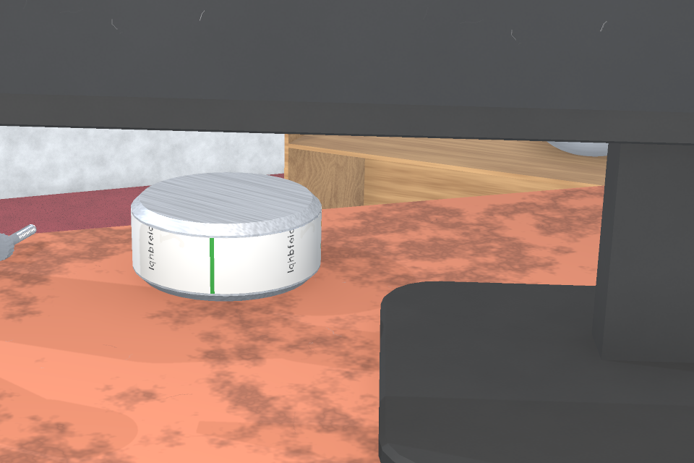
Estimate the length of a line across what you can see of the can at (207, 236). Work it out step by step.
Actual size: about 8.2 cm
Edges: (131, 236), (320, 236)
Size in the image = 320 - 131 = 189 px
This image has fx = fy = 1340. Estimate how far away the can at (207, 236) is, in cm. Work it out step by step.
Distance = focal length * actual size / size in the image = 1340 * 8.2 / 189 = 58.1 cm
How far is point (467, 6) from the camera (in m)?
0.448
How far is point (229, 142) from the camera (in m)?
3.930
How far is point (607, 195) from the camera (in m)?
0.495
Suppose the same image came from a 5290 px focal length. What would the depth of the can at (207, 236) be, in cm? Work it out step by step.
Distance = focal length * actual size / size in the image = 5290 * 8.2 / 189 = 229.5 cm
